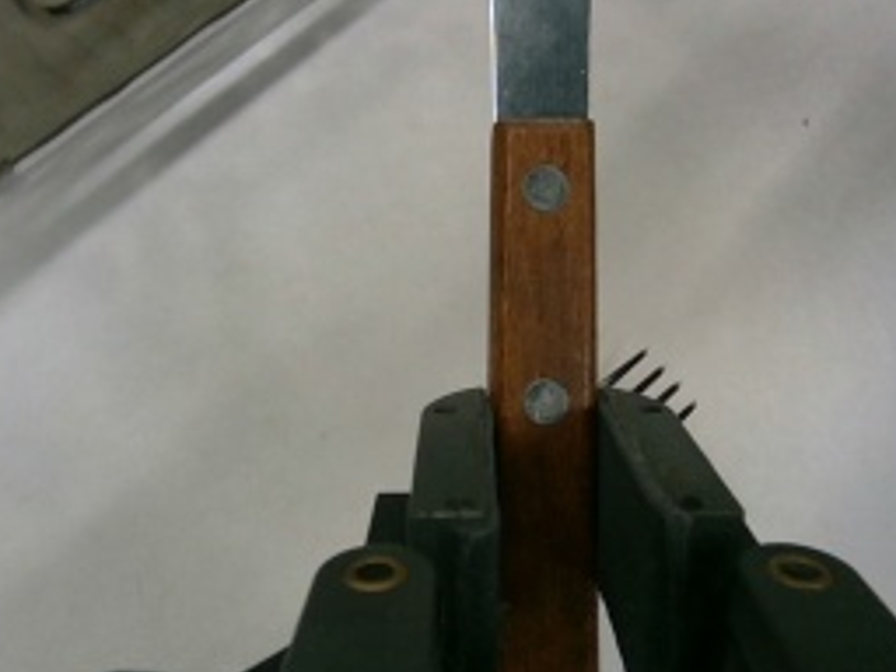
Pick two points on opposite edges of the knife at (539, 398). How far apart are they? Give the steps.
Actual span ≈ 1.2 cm
Opposite edges: (491, 398), (593, 398)
Span in pixels = 593 − 491 = 102 px
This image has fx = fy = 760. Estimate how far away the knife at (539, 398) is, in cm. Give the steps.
Depth = focal length × actual span / span in pixels = 760 × 1.2 / 102 = 8.9 cm
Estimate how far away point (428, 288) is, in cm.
19.3
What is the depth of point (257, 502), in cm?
16.8
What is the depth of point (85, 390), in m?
0.17
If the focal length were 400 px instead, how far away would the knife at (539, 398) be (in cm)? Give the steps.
Depth = focal length × actual span / span in pixels = 400 × 1.2 / 102 = 4.7 cm
